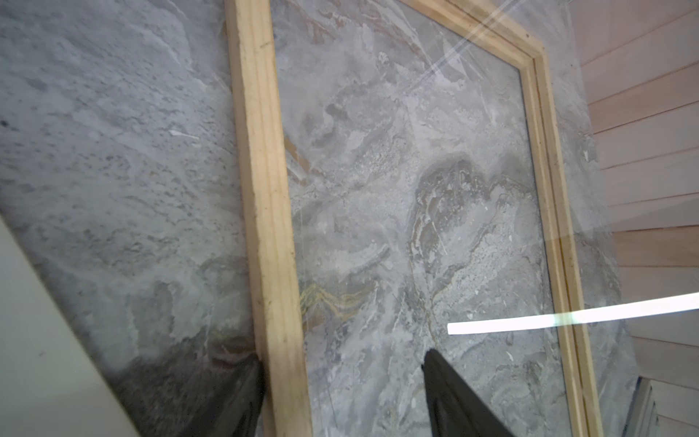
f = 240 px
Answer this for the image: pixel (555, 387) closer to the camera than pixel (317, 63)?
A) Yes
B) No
B) No
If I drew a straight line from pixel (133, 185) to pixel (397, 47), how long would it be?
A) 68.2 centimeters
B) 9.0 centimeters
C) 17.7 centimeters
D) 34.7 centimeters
C) 17.7 centimeters
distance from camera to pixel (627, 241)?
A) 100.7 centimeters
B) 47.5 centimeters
B) 47.5 centimeters
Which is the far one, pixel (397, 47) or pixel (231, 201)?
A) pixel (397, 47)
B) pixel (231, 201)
A) pixel (397, 47)
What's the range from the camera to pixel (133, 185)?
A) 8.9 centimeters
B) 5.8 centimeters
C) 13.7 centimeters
A) 8.9 centimeters
